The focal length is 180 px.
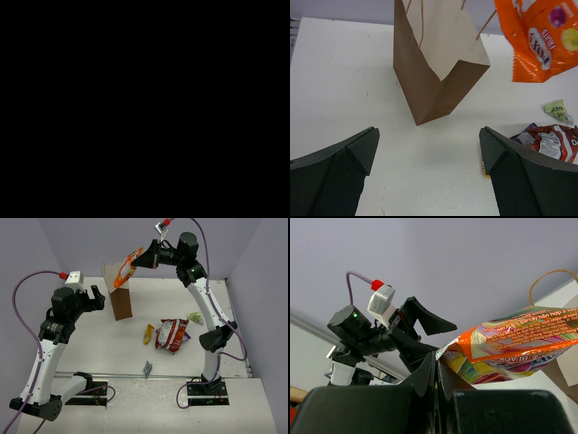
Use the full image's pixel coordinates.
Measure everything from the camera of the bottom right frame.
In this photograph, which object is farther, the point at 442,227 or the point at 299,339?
the point at 299,339

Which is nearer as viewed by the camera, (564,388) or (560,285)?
(564,388)

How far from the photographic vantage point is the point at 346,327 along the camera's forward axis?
0.33 meters

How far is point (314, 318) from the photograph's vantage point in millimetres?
768

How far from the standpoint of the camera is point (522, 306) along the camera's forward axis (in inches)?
30.53

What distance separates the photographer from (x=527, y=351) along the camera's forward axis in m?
0.10

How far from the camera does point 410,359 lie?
31.8 centimetres

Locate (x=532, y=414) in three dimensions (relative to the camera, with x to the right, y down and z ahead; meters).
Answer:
(0.017, 0.015, 0.031)

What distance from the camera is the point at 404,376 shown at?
104.3cm

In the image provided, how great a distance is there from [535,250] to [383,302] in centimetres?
59.8

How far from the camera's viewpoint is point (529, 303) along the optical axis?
30.30 inches

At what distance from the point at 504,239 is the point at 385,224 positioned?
0.39 metres

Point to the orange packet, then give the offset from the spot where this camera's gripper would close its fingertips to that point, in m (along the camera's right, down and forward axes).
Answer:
(519, 348), offset (0.051, -0.006, -0.044)

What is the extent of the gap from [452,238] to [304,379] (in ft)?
6.84

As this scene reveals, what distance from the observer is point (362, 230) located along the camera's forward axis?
0.56 m

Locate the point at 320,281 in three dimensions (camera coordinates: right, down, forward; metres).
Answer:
(-0.439, -0.177, 0.658)

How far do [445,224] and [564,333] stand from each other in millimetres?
566

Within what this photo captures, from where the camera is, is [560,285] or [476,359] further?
[560,285]
